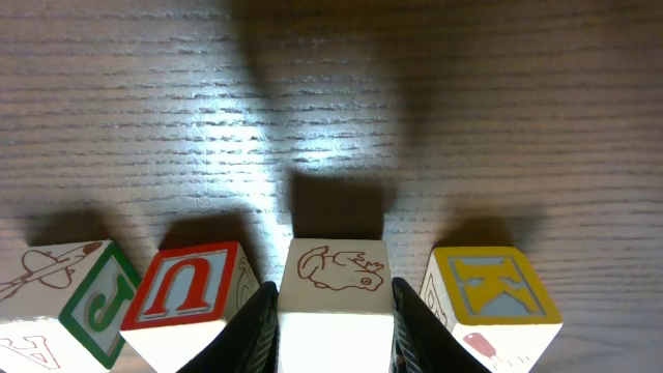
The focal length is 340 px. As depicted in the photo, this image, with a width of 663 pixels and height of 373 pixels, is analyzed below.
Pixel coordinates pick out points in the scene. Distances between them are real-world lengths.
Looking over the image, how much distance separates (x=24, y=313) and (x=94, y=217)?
0.030 m

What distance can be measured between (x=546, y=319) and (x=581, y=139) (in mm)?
51

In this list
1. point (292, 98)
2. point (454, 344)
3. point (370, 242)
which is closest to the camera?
point (454, 344)

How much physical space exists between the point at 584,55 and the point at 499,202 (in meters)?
0.045

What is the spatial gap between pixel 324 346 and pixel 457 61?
8.0cm

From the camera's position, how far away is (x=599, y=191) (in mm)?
103

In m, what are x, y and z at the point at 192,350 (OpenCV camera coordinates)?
(-0.039, 0.048, 0.096)

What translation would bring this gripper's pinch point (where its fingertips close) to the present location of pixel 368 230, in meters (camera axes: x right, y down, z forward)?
(0.013, -0.020, 0.016)

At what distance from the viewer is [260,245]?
113 mm

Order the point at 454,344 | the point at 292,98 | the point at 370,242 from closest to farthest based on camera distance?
1. the point at 454,344
2. the point at 292,98
3. the point at 370,242

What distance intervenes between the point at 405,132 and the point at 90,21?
0.252ft

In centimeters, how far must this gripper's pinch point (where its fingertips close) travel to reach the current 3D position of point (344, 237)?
2.5

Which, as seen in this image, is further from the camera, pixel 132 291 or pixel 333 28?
pixel 132 291

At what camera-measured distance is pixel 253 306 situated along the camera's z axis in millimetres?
76

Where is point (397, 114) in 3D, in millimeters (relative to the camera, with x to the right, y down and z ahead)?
(18, -18, 87)

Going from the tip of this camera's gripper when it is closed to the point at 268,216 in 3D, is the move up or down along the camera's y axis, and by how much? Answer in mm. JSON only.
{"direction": "up", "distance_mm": 25}

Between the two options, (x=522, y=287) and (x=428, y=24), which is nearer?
(x=428, y=24)

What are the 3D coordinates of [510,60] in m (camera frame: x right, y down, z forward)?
(0.043, -0.030, 0.079)

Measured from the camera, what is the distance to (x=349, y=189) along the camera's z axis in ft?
0.329

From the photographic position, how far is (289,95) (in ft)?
0.272

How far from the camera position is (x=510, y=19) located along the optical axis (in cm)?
7.4

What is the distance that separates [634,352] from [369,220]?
0.533ft

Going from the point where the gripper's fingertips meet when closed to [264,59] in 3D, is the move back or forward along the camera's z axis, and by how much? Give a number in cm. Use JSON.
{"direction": "back", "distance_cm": 1.7}

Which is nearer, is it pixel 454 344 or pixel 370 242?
pixel 454 344

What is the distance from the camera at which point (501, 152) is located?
94mm

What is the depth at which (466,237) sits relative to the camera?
0.113m

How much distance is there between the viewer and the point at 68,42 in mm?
74
